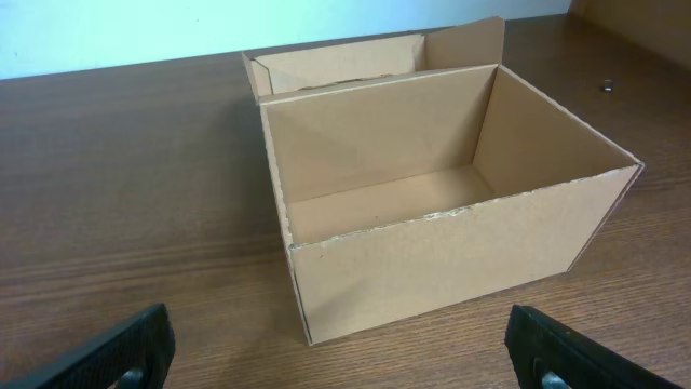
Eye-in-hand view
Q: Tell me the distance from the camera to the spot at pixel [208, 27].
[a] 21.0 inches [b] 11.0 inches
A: [a] 21.0 inches
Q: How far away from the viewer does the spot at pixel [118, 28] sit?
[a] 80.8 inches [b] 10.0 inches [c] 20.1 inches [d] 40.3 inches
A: [c] 20.1 inches
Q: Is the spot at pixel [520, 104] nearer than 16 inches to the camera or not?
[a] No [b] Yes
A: [b] Yes
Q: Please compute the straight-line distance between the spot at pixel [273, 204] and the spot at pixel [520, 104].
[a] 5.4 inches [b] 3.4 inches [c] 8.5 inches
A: [c] 8.5 inches
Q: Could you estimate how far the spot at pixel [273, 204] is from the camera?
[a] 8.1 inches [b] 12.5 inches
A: [b] 12.5 inches
